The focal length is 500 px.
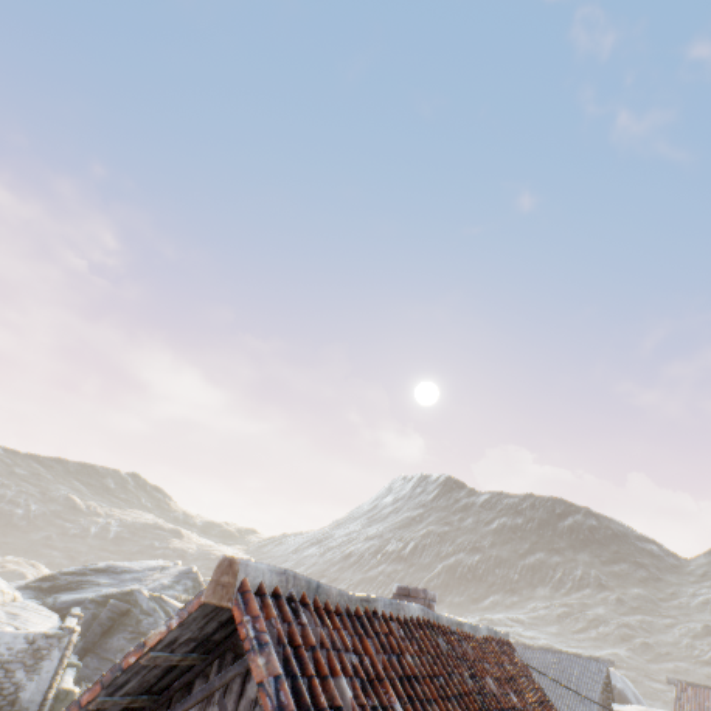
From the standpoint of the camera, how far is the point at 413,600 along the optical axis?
722 cm

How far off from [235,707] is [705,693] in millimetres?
31259

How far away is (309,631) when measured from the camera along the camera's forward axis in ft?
12.4

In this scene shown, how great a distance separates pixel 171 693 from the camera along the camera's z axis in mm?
4103

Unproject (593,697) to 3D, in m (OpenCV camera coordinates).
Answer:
(12.90, 18.38, 24.93)

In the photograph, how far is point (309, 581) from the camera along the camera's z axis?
168 inches

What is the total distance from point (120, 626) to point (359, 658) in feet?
105

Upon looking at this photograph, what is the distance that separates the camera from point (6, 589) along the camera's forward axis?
31.8m

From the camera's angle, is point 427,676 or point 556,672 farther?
point 556,672

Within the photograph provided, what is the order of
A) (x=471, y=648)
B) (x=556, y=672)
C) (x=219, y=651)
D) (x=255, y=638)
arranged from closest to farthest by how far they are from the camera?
(x=255, y=638) → (x=219, y=651) → (x=471, y=648) → (x=556, y=672)

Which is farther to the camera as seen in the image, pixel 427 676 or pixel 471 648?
pixel 471 648

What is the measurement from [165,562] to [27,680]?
73.7 feet

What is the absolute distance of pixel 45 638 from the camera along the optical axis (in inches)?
799

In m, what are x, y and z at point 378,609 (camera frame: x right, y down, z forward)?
(0.28, 2.68, 5.14)

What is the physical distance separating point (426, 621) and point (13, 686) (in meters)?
20.8

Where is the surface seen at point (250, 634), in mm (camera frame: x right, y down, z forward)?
(-660, 1843, 3305)

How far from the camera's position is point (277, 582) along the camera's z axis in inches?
154

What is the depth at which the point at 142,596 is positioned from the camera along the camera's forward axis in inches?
1234

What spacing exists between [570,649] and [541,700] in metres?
79.4

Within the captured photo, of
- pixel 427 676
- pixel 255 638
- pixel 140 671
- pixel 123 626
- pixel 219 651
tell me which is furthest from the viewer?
pixel 123 626

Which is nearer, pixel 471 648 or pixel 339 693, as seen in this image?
pixel 339 693

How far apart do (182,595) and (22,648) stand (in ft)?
60.7

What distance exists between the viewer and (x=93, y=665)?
2845 cm
